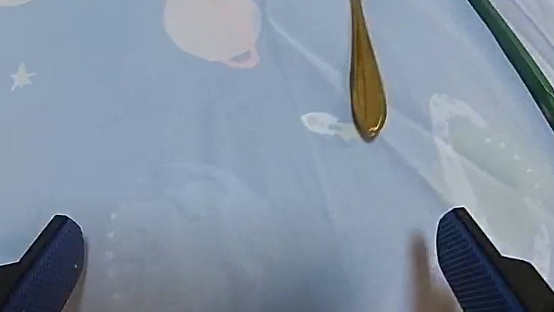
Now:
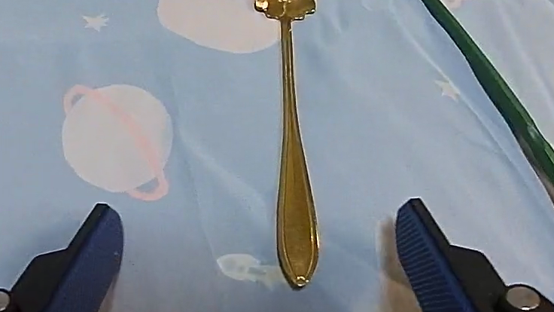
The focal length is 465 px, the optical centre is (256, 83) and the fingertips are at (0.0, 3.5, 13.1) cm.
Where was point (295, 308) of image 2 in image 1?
[368, 158]
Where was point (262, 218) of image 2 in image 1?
[338, 85]
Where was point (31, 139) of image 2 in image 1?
[136, 20]
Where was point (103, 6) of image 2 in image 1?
out of view
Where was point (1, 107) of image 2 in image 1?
out of view
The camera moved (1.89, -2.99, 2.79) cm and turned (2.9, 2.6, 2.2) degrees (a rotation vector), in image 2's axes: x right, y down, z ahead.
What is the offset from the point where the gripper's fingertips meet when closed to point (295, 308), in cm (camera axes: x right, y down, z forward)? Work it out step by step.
Match in image 1: (368, 158)
Lens distortion: too large to triangulate
Estimated depth ≈ 11.2 cm
Right of the camera ≈ 1.0 cm
Down from the camera ≈ 5.9 cm
Offset = (right, down, depth) - fingertips = (1.0, 5.9, 11.2) - (0.0, 3.5, 13.1) = (1.0, 2.4, -1.9) cm
Is that point where the fingertips would close? no
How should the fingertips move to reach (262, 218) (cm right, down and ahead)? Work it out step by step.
Match in image 1: (338, 85)
Lens distortion: small
Without the rotation = (338, 85) rotated by (-2.9, -2.6, -2.2) degrees = (317, 106)
Disparity in y = 106 - 218 = -112 px
Pixels from centre = 106 - 83 = 23 px
Depth = (focal length × move down - pixels from centre × move ahead) / disparity = (465 × (-2.99) - 23 × 2.79) / (-112) = (-1390.35 - 64.17) / (-112) = -1454.52 / (-112) = 13.0 cm
Right of the camera ≈ 0.2 cm
Down from the camera ≈ 3.9 cm
Offset = (right, down, depth) - fingertips = (0.2, 3.9, 13.0) - (0.0, 3.5, 13.1) = (0.2, 0.4, -0.1) cm
Is that point where the fingertips would close? yes
